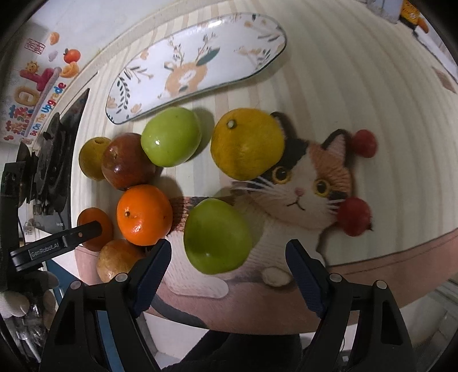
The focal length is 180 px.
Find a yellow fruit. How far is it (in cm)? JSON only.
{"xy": [247, 140], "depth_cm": 10.9}
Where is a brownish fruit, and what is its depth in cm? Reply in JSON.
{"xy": [126, 166], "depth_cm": 15.3}
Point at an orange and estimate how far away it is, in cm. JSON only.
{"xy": [143, 212], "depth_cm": 14.6}
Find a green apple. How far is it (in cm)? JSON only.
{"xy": [172, 136], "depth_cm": 14.2}
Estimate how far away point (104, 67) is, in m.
0.296
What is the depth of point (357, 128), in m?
0.132
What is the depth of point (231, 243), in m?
0.122
